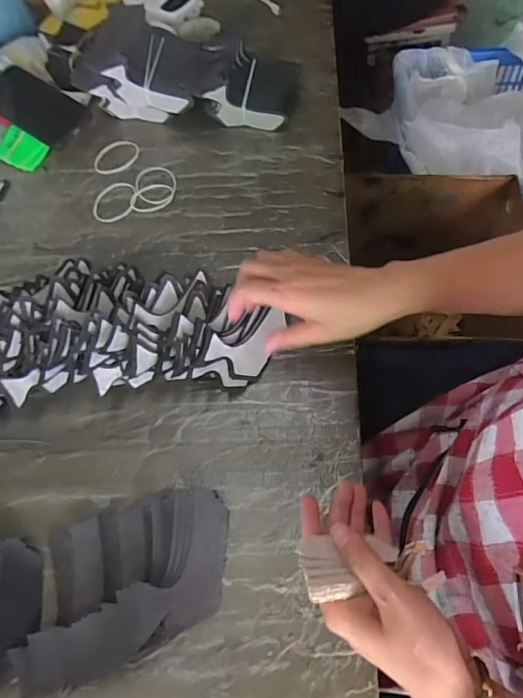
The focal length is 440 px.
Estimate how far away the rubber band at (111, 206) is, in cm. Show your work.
Edges: (93, 203), (135, 203)
Actual size ≈ 5.3 cm
Size in the image = 135 − 93 = 42 px
Depth = focal length × actual size ÷ size in the image = 440 × 5.3 ÷ 42 = 55.5 cm
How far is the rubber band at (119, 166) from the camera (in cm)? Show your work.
Edges: (92, 167), (140, 149)
Actual size ≈ 6.7 cm
Size in the image = √((140 − 92)² + (167 − 149)²) = 51 px
Depth = focal length × actual size ÷ size in the image = 440 × 6.7 ÷ 51 = 57.8 cm
